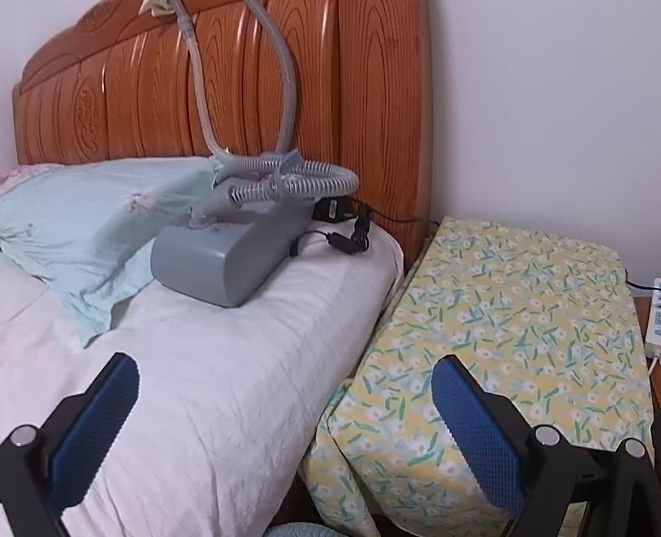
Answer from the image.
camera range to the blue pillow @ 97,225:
0.448 m
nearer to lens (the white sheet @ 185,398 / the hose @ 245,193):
the white sheet
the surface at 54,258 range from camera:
0.445 m
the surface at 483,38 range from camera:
0.521 m
